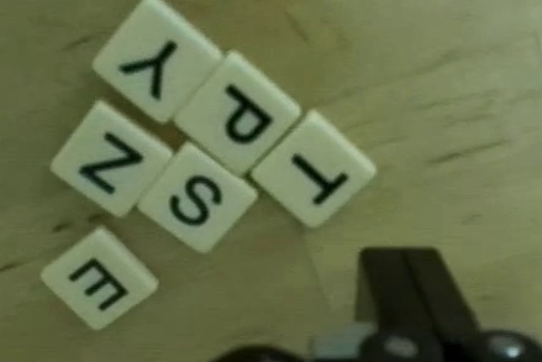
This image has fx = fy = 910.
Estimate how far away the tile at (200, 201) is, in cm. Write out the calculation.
Real size ≈ 1.8 cm
Edges: (163, 173), (232, 225)
Size in the image = √((232 - 163)² + (225 - 173)²) = 86 px
Depth = focal length × real size / size in the image = 910 × 1.8 / 86 = 19.0 cm
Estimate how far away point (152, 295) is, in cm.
20.2
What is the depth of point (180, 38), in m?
0.171
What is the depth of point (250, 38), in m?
0.175
